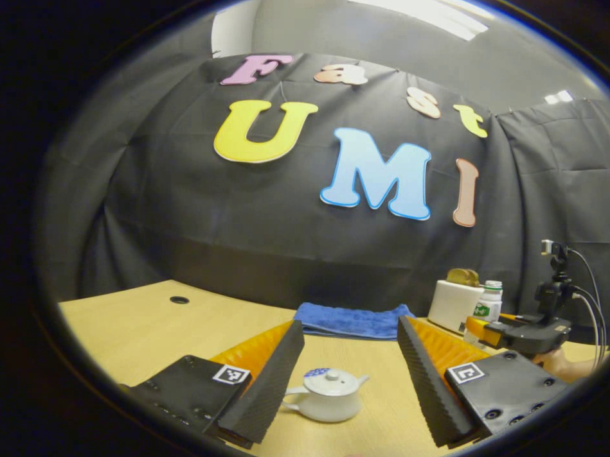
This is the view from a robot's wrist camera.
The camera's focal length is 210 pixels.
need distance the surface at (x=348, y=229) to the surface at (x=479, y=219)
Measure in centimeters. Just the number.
56.9
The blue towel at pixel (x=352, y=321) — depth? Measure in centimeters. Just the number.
46.2
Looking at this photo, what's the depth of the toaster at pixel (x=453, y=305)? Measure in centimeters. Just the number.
43.2
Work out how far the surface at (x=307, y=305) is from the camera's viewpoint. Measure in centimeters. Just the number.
55.7
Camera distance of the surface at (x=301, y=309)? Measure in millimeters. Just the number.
530
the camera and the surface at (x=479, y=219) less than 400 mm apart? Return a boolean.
false
